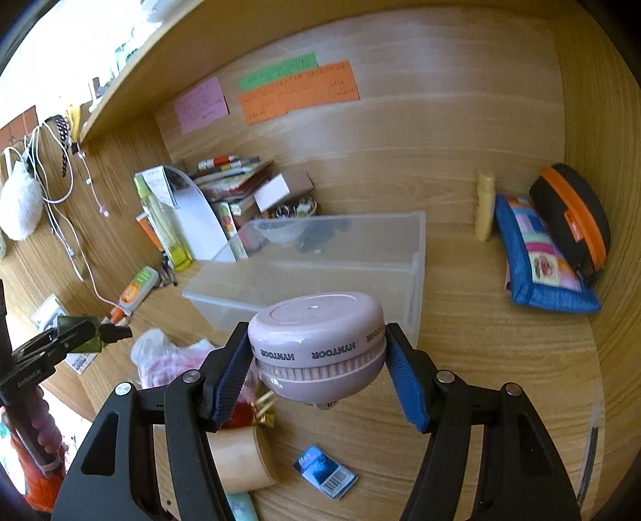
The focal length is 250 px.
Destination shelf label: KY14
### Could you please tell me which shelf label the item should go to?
KY14

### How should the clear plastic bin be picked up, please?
Gently, by opposite sides, keeping it level

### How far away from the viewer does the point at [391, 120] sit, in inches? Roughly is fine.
12

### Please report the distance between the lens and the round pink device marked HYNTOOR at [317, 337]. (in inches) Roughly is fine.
3

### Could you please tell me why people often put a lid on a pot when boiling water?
A lid traps heat, so the water boils faster and uses less energy.

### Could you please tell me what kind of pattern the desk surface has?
Wood grain

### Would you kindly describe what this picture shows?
A black gripper holds a round pink device over a cluttered wooden desk with a clear plastic bin, sticky notes, pouches and cables.

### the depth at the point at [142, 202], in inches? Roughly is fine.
15

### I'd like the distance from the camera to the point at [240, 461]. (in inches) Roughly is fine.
5

